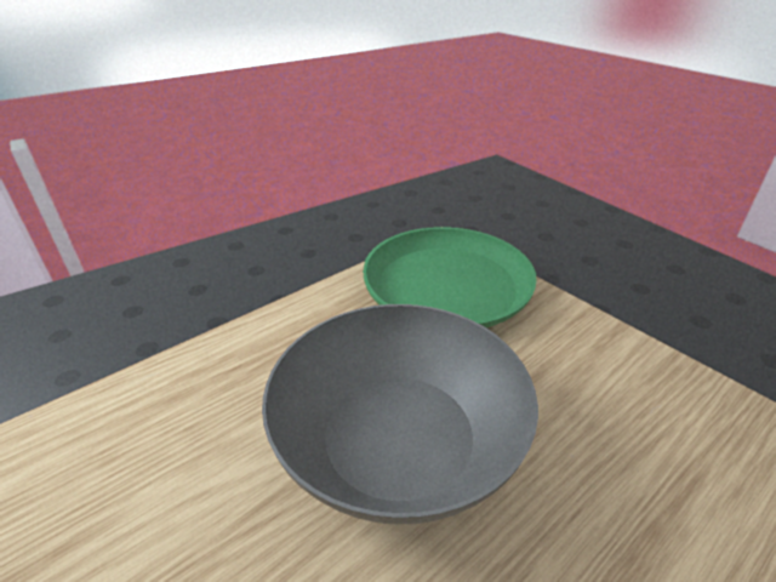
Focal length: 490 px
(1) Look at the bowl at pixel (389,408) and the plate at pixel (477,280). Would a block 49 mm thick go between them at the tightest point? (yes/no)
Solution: no
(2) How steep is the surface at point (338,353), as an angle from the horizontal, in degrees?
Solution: around 51 deg
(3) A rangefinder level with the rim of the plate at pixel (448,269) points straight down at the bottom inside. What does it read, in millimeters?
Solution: around 14 mm
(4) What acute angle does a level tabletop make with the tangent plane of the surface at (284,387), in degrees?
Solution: around 63 deg
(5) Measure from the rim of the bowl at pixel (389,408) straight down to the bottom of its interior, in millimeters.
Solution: around 38 mm
